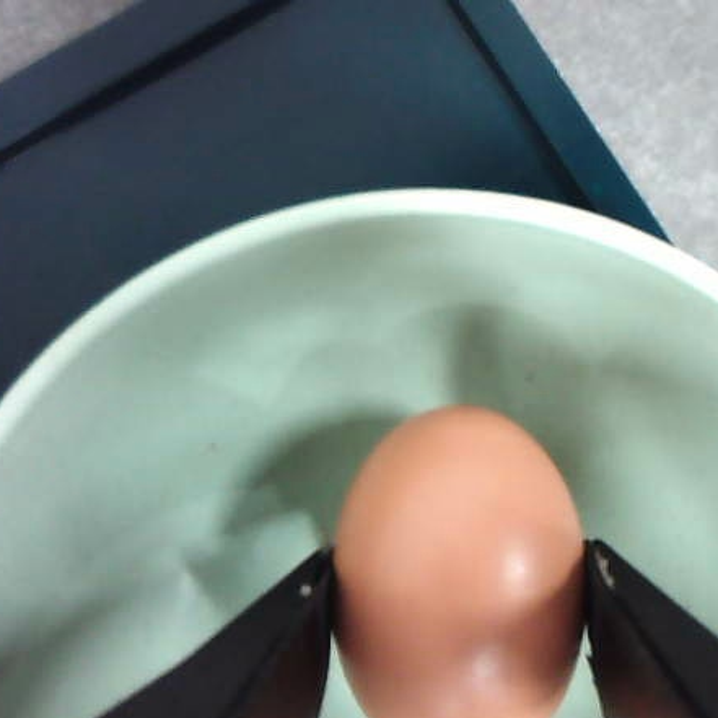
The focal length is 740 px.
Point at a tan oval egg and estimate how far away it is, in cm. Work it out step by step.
Pixel: (458, 552)
Endpoints: (339, 589), (580, 589)
Span in the image = 580 - 339 = 241 px
True span ~ 3.8 cm
Distance from the camera = focal length * true span / span in the image = 740 * 3.8 / 241 = 11.7 cm
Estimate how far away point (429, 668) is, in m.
0.11
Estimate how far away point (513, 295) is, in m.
0.12
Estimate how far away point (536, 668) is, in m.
0.11
